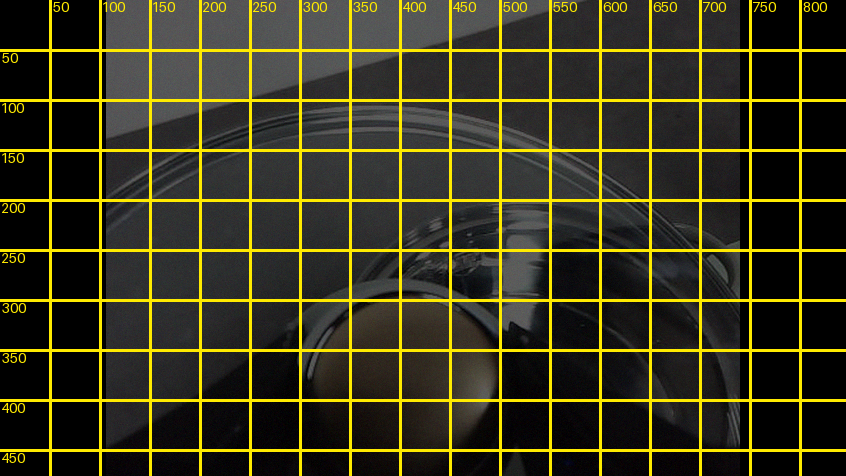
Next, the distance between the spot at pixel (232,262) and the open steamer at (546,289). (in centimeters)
10.1 centimeters

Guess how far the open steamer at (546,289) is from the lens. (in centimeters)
18.1 centimeters

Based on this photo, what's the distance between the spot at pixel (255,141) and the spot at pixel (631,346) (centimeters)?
13.5 centimeters

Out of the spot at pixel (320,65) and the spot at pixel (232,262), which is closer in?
The spot at pixel (232,262)

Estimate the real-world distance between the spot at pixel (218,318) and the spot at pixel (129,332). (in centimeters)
2.7 centimeters

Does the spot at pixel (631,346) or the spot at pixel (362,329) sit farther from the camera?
The spot at pixel (631,346)

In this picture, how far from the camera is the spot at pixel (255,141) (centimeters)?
18.7 centimeters

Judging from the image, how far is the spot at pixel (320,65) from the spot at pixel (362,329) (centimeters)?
71.3 centimeters

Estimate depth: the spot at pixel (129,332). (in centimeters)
17.6 centimeters

